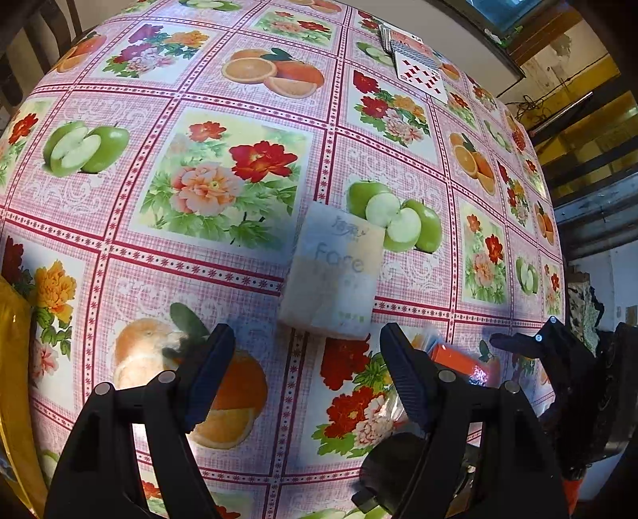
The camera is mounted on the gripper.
Query: Along the viewing direction, how far away is the spot at pixel 211,293 in cm? Return JSON.
Result: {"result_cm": 12}
Query: What's the camera depth reading for the spot at pixel 192,66 in cm? Return JSON.
Result: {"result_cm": 14}
Query: Find the depth of the spot at pixel 103,268. [cm] Return JSON.
Result: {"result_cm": 11}
Query: What's the distance to the spot at pixel 251,277 from the camera position in cm? Return JSON.
Result: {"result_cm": 13}
